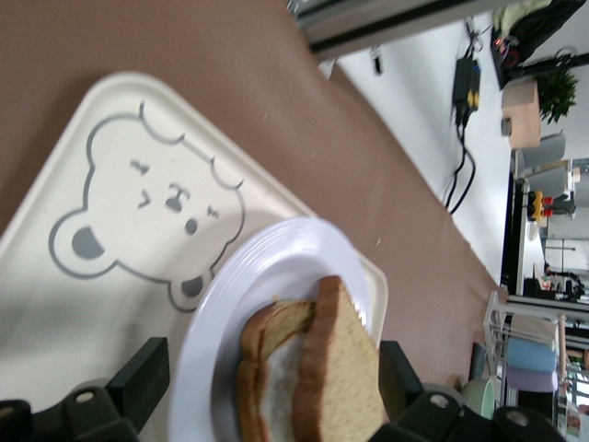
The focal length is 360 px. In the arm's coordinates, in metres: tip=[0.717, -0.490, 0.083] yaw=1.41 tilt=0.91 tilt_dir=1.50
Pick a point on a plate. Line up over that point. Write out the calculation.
Plate: pixel (281, 264)
Spot straight below the gripper: (201, 337)
Error right in the image: about 0.079 m
Error up in the image: about 0.031 m
Image right, in the arm's axes = (cos(yaw), sin(yaw)) = (cos(1.41), sin(1.41)) = (0.160, 0.987)
Image up, in the arm's axes = (-sin(yaw), cos(yaw)) = (-0.987, 0.160)
Move = error right * image right + error up * image up = 0.079 * (0.160, 0.987) + 0.031 * (-0.987, 0.160) = (-0.018, 0.083) m
Goal = tip + move = (0.717, -0.490) + (-0.018, 0.083) = (0.699, -0.407) m
Length of the move = sqrt((-0.018)^2 + 0.083^2) = 0.085 m
Lined up already (within 0.02 m)? 0.085 >= 0.02, so no
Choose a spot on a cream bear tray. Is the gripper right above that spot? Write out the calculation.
Cream bear tray: pixel (144, 198)
Spot straight below the gripper: (201, 337)
Error right in the image: about -0.015 m
Error up in the image: about 0.078 m
Image right, in the arm's axes = (cos(yaw), sin(yaw)) = (cos(1.41), sin(1.41)) = (0.160, 0.987)
Image up, in the arm's axes = (-sin(yaw), cos(yaw)) = (-0.987, 0.160)
Move = error right * image right + error up * image up = -0.015 * (0.160, 0.987) + 0.078 * (-0.987, 0.160) = (-0.079, -0.002) m
Goal = tip + move = (0.717, -0.490) + (-0.079, -0.002) = (0.638, -0.492) m
Length of the move = sqrt((-0.079)^2 + (-0.002)^2) = 0.079 m
Lined up (within 0.02 m)? 0.079 >= 0.02, so no
